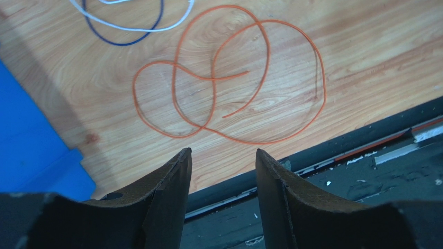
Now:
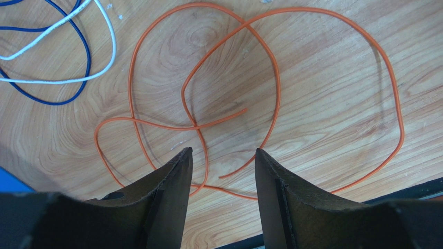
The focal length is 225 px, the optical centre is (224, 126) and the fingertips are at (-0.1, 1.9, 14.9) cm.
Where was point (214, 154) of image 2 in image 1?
[219, 102]
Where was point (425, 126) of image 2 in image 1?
[335, 100]
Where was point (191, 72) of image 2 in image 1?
[222, 44]
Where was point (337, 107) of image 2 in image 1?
[295, 81]
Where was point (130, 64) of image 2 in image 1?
[185, 29]
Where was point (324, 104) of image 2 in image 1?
[289, 78]
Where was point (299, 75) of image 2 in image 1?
[279, 58]
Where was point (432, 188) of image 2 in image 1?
[338, 142]
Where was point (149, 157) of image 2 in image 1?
[171, 98]
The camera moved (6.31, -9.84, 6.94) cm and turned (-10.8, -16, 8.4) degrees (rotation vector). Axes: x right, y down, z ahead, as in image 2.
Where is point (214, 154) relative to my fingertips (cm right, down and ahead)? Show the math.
Same point in image 1: (219, 102)
Lens distortion: small
With the camera's turn undone = (219, 102) rotated by (10.8, 16, -8.4) degrees = (277, 52)
Disparity in y = 52 - 154 = -102 px
Pixels from centre = 52 - 126 = -74 px
Depth = (focal length × move down - pixels from centre × move ahead) / disparity = (225 × (-9.84) - (-74) × 6.94) / (-102) = (-2214 - (-513.56)) / (-102) = -1700.44 / (-102) = 16.7 cm
Right of the camera = (x - centre x) × depth / focal length = (214 - 224) × 16.7 / 225 = -0.7 cm
Down from the camera = (y - centre y) × depth / focal length = (154 - 126) × 16.7 / 225 = 2.1 cm
From the fingertips = (right, down, depth) - fingertips = (-0.7, 2.1, 16.7) - (-0.1, 1.9, 14.9) = (-0.6, 0.2, 1.8) cm
Between the fingers? maybe
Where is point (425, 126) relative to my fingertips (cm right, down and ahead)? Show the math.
Same point in image 1: (335, 100)
Lens distortion: small
With the camera's turn undone = (335, 100) rotated by (10.8, 16, -8.4) degrees = (428, 18)
Disparity in y = 18 - 126 = -108 px
Pixels from centre = 18 - 126 = -108 px
Depth = (focal length × move down - pixels from centre × move ahead) / disparity = (225 × (-9.84) - (-108) × 6.94) / (-108) = (-2214 - (-749.52)) / (-108) = -1464.48 / (-108) = 13.6 cm
Right of the camera = (x - centre x) × depth / focal length = (425 - 224) × 13.6 / 225 = 12.1 cm
Down from the camera = (y - centre y) × depth / focal length = (126 - 126) × 13.6 / 225 = 0.0 cm
From the fingertips = (right, down, depth) - fingertips = (12.1, 0.0, 13.6) - (-0.1, 1.9, 14.9) = (12.2, -1.9, -1.3) cm
Between the fingers? no
